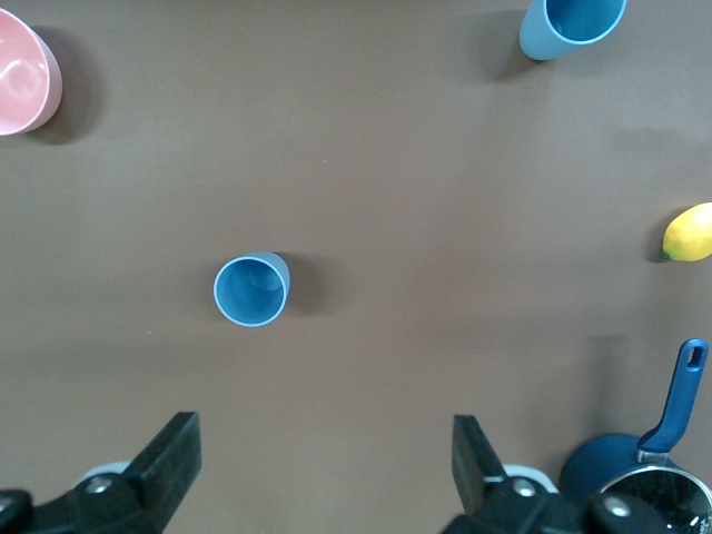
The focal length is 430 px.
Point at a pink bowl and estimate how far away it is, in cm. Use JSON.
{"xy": [21, 80], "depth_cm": 51.7}
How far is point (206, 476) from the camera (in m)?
0.631
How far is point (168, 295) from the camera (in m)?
0.577
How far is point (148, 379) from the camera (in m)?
0.602
